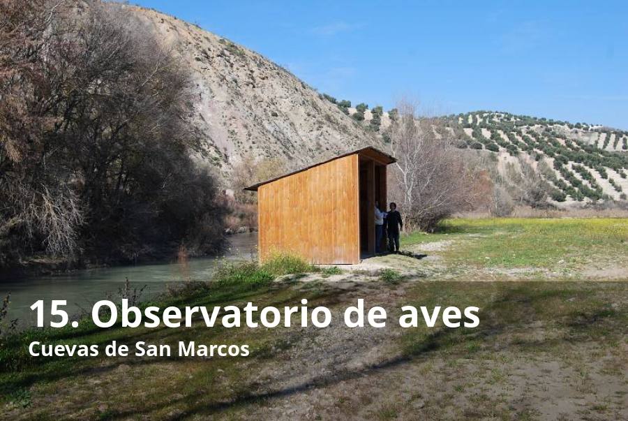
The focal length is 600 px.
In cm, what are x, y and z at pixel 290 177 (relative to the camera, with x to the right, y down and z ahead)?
(-70, -99, 1795)

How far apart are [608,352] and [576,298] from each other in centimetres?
388

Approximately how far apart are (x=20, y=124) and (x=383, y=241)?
13.9 metres

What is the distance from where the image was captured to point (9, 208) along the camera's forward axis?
22734 mm

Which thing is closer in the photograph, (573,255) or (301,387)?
(301,387)

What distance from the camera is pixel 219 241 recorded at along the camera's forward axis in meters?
33.2

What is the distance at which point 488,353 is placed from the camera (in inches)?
319

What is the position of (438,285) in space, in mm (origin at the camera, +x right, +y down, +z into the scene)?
(2882, 1743, 13773)

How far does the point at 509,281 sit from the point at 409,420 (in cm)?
941

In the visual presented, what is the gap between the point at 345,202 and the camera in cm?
1747

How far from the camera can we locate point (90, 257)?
87.5ft

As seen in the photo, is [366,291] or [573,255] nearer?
[366,291]

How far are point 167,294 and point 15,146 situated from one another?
10.7 meters

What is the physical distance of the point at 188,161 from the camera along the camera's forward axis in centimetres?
3453

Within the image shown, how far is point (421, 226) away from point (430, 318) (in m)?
26.0

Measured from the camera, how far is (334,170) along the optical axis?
1756 cm

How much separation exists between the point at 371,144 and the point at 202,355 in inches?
2833

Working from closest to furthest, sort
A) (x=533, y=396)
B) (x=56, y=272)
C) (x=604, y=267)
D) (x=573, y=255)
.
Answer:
(x=533, y=396), (x=604, y=267), (x=573, y=255), (x=56, y=272)

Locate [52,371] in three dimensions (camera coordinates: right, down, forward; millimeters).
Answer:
(-3505, 2162, 7984)

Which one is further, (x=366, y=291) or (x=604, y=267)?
(x=604, y=267)

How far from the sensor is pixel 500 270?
53.8ft

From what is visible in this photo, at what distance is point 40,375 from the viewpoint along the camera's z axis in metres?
7.79

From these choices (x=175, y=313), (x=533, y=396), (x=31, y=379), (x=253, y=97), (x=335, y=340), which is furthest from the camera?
(x=253, y=97)
